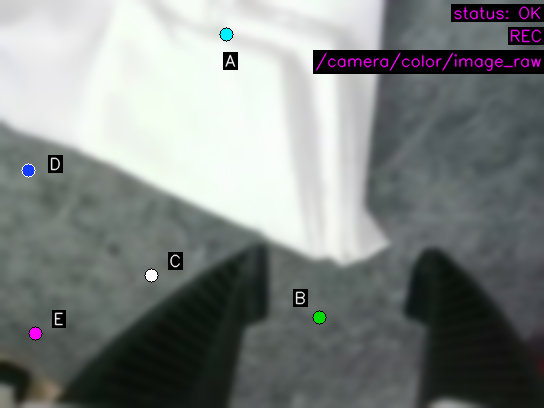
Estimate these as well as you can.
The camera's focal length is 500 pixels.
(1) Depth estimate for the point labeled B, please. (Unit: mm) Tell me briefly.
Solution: The point labeled B sits about 235 millimeters away.
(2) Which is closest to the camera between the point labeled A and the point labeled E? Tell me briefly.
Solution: The point labeled A, by the look of it.
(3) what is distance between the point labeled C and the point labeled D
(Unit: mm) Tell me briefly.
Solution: Around 67 millimeters, point to point.
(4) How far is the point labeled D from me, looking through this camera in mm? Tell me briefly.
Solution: Maybe 204 millimeters.
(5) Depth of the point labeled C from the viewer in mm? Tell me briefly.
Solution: Depth: 226 millimeters.
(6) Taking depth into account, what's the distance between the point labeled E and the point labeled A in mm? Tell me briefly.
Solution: Somewhere around 169 millimeters.
